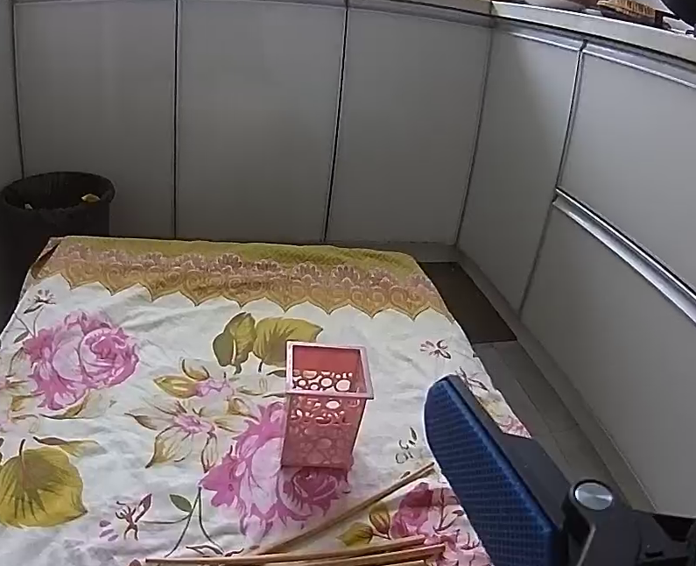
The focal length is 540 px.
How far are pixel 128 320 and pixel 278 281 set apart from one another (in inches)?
9.45

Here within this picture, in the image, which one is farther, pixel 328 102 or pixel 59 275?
pixel 328 102

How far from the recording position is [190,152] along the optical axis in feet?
4.166

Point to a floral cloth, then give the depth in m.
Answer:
(79, 450), 0.466 m

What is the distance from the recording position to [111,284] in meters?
0.715

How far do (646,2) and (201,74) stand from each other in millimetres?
1357

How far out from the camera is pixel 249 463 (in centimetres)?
50.9

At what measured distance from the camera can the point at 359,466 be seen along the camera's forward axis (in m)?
0.531

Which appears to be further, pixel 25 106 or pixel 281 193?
pixel 281 193

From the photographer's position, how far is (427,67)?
1.314 m

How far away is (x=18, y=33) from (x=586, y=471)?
158.8 centimetres

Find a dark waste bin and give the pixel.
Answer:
[57, 209]

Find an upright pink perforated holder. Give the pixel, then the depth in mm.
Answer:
[326,417], 487 mm

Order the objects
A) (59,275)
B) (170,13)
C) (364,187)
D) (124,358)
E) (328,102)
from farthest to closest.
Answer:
(364,187)
(328,102)
(170,13)
(59,275)
(124,358)

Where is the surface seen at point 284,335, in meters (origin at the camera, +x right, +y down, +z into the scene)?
(-0.082, 0.068, 0.704)

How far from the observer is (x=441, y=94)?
1.361m

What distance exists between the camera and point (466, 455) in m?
0.107

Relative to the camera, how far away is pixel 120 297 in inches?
27.40

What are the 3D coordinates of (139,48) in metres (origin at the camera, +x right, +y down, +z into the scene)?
(-0.468, -0.550, 1.107)

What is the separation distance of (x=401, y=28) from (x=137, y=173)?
0.768 meters
